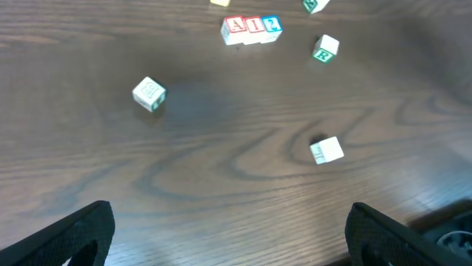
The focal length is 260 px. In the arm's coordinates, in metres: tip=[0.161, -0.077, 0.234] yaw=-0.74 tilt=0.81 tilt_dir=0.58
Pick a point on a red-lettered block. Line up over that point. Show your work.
Red-lettered block: at (234, 30)
Spot straight below the gripper: (178, 211)
Offset right in the image ~ 0.064 m
Offset up in the image ~ 0.263 m
Image right, in the arm's axes = (cos(yaw), sin(yaw)) = (cos(-0.74), sin(-0.74)) = (0.738, -0.674)
Image up, in the arm's axes = (-sin(yaw), cos(yaw)) = (0.674, 0.738)
Move = offset right * image right + offset up * image up = 0.064 * (0.738, -0.674) + 0.263 * (0.674, 0.738) = (0.224, 0.151) m
Target = tip + move = (0.161, -0.077) + (0.224, 0.151) = (0.385, 0.074) m
Distance to move = sqrt(0.224**2 + 0.151**2) = 0.270 m
Lined up already (within 0.02 m)? 0.270 >= 0.02, so no
